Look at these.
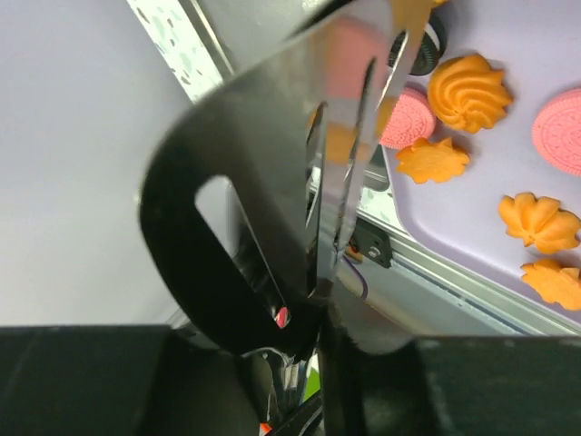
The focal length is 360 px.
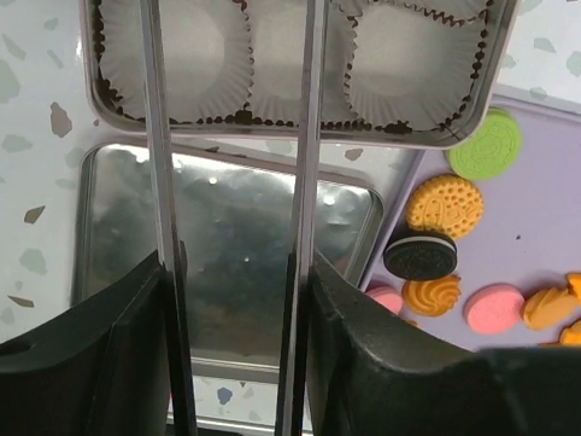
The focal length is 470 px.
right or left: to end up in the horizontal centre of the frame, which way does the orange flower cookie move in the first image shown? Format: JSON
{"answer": "left"}
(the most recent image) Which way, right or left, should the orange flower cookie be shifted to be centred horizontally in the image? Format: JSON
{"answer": "left"}
